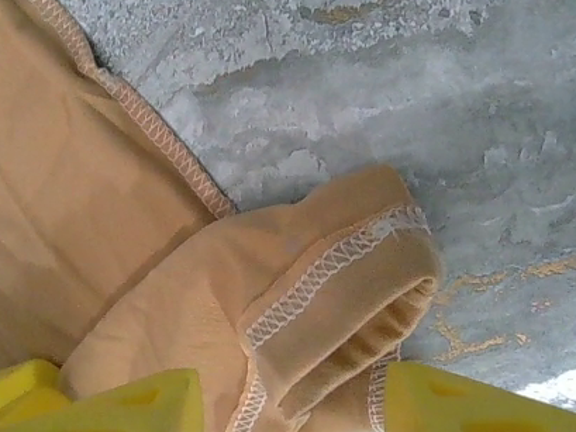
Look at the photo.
(1) Okay, how far behind the shirt seen at <328, 297> does the surface at <113, 132> sit?
Solution: 57 millimetres.
(2) Okay, how far behind the surface at <520, 11> does the surface at <257, 365> sit?
Solution: 26 millimetres.
(3) Okay, how far behind the surface at <427, 151> does the surface at <227, 317> sit?
Solution: 23 millimetres.
(4) Between the surface at <227, 317> and the surface at <257, 365>, how far is it?
Solution: 20 millimetres.
(5) In the actual world, the shirt seen at <328, 297> is how far from the surface at <288, 13>?
Solution: 71 millimetres.
(6) camera to the surface at <288, 13> distance pls
Solution: 136 millimetres.
(7) Distance between the surface at <427, 151> and the surface at <293, 11> please
Solution: 48 millimetres.
(8) Let me check the distance from the surface at <520, 11> to the surface at <113, 132>.
Solution: 126 millimetres.
